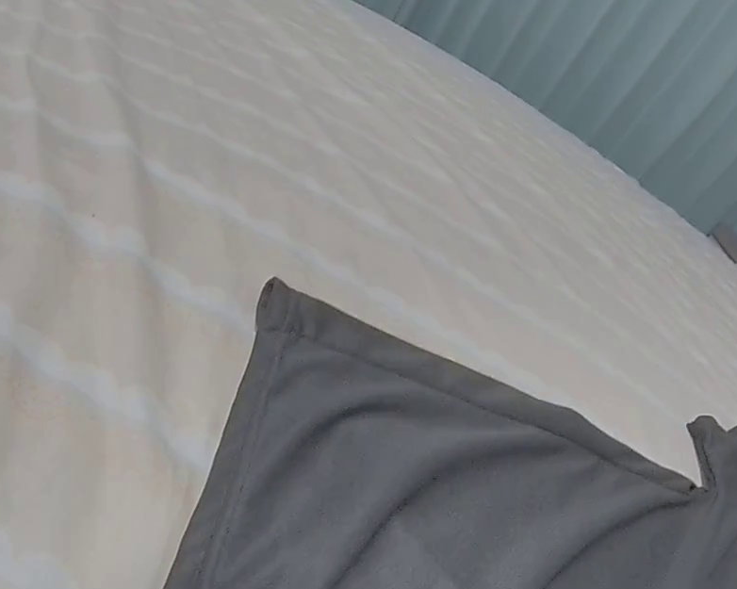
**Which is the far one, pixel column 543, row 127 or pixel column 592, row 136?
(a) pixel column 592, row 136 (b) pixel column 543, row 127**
a

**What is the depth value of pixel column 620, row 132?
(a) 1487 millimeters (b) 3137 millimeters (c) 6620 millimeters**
a

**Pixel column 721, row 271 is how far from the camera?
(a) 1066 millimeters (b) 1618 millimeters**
a

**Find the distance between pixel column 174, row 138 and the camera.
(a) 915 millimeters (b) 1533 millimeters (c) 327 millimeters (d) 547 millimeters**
c

